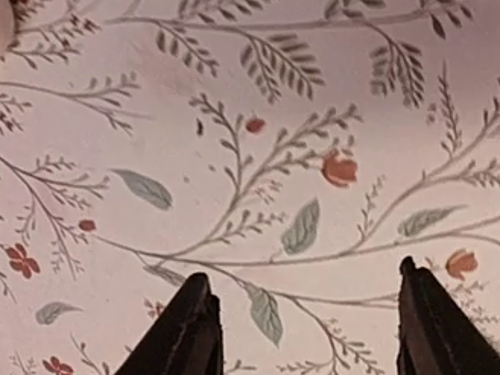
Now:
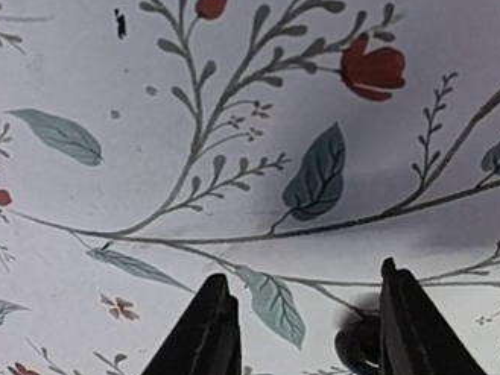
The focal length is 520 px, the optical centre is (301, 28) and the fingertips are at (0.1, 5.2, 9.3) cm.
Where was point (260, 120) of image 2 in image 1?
[274, 192]
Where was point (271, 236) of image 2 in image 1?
[269, 263]
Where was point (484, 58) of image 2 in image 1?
[401, 169]
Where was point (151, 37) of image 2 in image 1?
[216, 137]
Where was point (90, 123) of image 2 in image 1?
[168, 183]
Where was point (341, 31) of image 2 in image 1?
[324, 147]
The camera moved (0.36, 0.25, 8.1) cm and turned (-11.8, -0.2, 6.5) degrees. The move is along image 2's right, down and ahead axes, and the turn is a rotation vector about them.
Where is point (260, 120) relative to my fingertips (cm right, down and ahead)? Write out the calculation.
Match in image 1: (274, 192)
Lens distortion: too large to triangulate
Depth: about 10.1 cm
Right of the camera = (x - centre x) * depth / focal length = (260 - 301) * 10.1 / 520 = -0.8 cm
Down from the camera = (y - centre y) * depth / focal length = (120 - 28) * 10.1 / 520 = 1.8 cm
Offset = (right, down, depth) - fingertips = (-0.8, 1.8, 10.1) - (0.1, 5.2, 9.3) = (-0.9, -3.4, 0.8) cm
Between the fingers? no
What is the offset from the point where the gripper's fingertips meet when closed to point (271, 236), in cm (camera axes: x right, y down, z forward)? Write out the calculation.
Match in image 1: (269, 263)
Lens distortion: too large to triangulate
Depth: about 10.9 cm
Right of the camera: about -0.7 cm
Down from the camera: about 4.6 cm
Offset = (right, down, depth) - fingertips = (-0.7, 4.6, 10.9) - (0.1, 5.2, 9.3) = (-0.8, -0.6, 1.6) cm
Between the fingers? no
